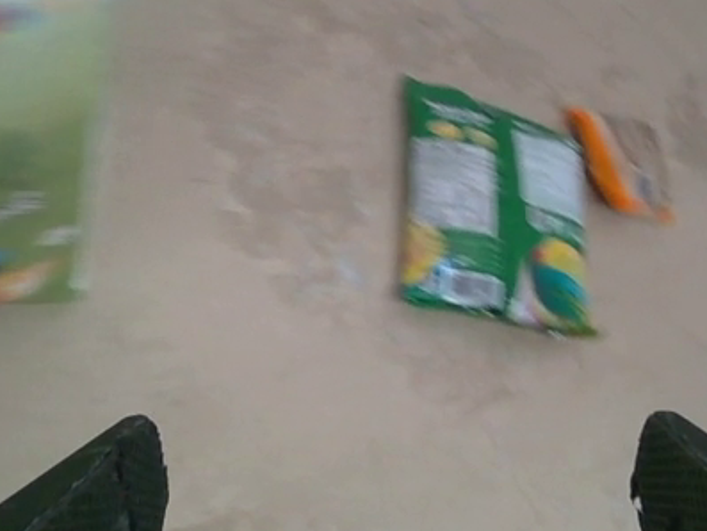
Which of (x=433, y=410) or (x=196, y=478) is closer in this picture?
(x=196, y=478)

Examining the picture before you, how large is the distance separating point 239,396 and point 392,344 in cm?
9.0

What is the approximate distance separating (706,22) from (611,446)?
1.536ft

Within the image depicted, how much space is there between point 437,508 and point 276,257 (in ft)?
0.50

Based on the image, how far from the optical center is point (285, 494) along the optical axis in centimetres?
33.3

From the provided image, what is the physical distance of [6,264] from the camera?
0.26 meters

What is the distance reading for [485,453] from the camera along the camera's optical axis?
1.258ft

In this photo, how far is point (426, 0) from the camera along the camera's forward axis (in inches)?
19.61

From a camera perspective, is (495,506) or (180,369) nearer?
(180,369)

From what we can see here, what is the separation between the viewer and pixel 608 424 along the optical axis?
1.396 feet

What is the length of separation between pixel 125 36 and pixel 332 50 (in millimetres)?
128

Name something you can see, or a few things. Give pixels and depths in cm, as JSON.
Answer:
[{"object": "green packet", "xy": [494, 205], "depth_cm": 41.2}]

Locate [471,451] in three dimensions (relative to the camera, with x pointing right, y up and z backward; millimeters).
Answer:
(64, -100, -381)

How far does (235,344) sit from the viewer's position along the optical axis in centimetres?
34.9

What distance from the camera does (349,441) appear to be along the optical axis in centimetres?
35.5

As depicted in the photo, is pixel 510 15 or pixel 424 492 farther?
pixel 510 15

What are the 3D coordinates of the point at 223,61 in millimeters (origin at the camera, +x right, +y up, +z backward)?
(-77, 120, -406)

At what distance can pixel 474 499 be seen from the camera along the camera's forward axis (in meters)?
0.37
